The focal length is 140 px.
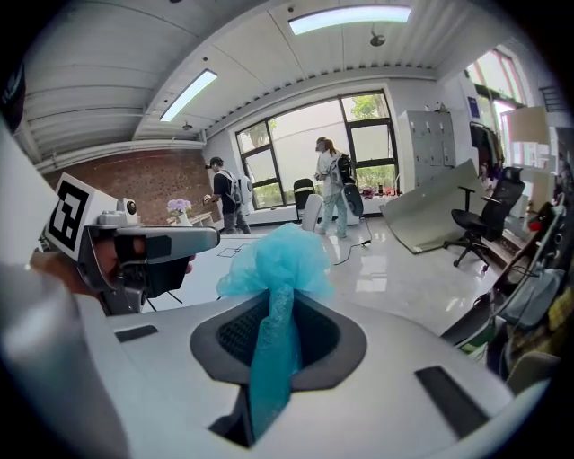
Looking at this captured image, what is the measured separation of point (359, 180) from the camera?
8.554 feet

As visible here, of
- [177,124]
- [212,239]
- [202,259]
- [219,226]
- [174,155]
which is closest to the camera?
[212,239]

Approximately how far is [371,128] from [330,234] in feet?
7.60

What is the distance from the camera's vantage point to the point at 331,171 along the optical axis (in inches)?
64.68

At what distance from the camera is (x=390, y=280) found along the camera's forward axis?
42.25 inches

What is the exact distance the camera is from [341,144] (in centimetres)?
242.0

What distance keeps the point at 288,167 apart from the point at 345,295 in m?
2.81

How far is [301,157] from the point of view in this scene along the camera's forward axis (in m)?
2.80

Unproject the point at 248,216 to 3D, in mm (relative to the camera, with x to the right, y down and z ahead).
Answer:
(-1043, -339, 3563)

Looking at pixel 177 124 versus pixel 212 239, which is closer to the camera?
pixel 212 239

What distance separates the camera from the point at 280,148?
9.346 feet

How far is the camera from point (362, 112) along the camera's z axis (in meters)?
2.00

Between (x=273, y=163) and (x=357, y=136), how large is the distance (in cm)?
192.6

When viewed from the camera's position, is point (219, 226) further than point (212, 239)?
Yes

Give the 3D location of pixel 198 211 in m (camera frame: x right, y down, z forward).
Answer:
(-2.348, -0.466, 3.176)

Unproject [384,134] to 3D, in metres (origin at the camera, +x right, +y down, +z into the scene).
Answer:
(1.966, -1.898, 2.044)

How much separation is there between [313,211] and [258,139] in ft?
9.62

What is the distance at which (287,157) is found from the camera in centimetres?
289.1

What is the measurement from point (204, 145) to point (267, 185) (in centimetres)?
202.4

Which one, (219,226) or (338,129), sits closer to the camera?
(338,129)

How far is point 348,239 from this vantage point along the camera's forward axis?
197.1 centimetres

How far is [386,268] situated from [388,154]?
7.807ft

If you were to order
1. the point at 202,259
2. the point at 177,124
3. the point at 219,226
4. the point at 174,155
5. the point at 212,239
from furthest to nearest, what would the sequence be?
the point at 219,226 → the point at 174,155 → the point at 177,124 → the point at 202,259 → the point at 212,239
